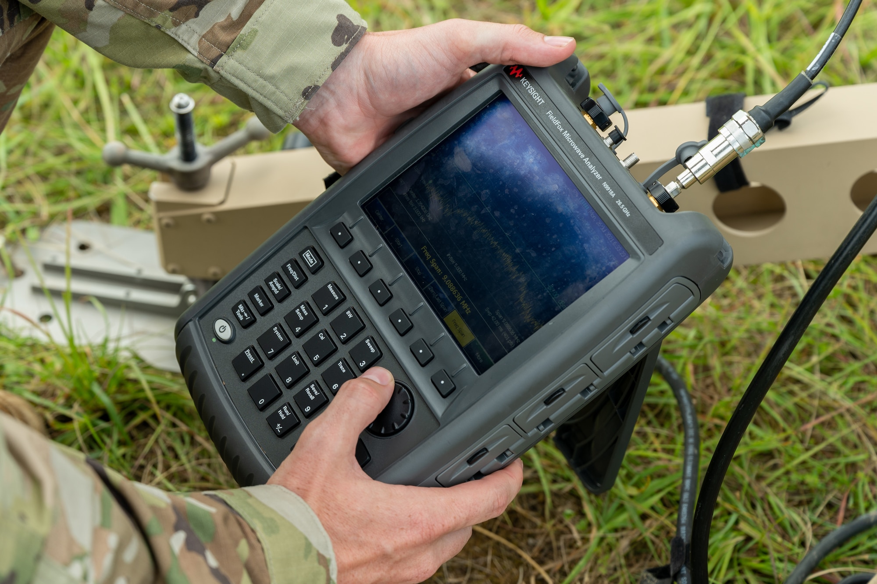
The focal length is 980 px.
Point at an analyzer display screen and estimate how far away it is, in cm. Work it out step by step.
Position in the image: (494, 232)
Edges: (442, 140), (542, 324)
Size in pixels = √((542 - 442)² + (324 - 140)²) = 209 px
Actual size ≈ 13.1 cm
Distance from the camera = focal length · actual size / size in pixels = 980 · 13.1 / 209 = 61.4 cm
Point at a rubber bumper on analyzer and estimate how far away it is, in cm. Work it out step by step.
Position in the image: (218, 410)
Edges: (180, 331), (257, 484)
Size in pixels = √((257 - 180)² + (484 - 331)²) = 171 px
Actual size ≈ 11.0 cm
Distance from the camera = focal length · actual size / size in pixels = 980 · 11.0 / 171 = 63.0 cm
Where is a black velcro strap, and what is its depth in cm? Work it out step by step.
Position in the image: (715, 122)
Edges: (721, 94), (731, 189)
Size in pixels = √((731 - 721)² + (189 - 94)²) = 96 px
Actual size ≈ 7.1 cm
Distance from the camera = focal length · actual size / size in pixels = 980 · 7.1 / 96 = 72.5 cm
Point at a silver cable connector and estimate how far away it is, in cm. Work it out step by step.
Position in the image: (722, 149)
Edges: (679, 184), (755, 122)
Size in pixels = √((755 - 679)² + (184 - 122)²) = 98 px
Actual size ≈ 5.9 cm
Distance from the camera = focal length · actual size / size in pixels = 980 · 5.9 / 98 = 59.0 cm
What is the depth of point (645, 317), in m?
0.567
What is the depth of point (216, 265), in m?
0.840
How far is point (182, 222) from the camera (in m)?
0.816
